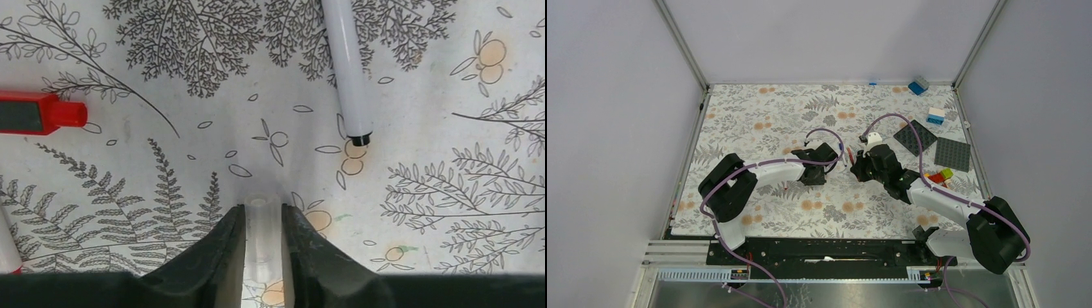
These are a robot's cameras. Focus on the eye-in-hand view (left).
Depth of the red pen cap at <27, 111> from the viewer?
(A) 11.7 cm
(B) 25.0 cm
(A)
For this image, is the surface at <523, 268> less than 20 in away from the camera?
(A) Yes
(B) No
(A)
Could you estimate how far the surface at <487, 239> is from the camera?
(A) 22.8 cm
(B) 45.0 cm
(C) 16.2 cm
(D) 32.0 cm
(C)
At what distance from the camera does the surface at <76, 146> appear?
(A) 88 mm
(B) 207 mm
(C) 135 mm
(C)
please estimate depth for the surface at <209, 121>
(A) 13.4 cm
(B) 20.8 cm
(A)
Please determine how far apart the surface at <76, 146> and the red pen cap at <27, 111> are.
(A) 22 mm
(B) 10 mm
(A)
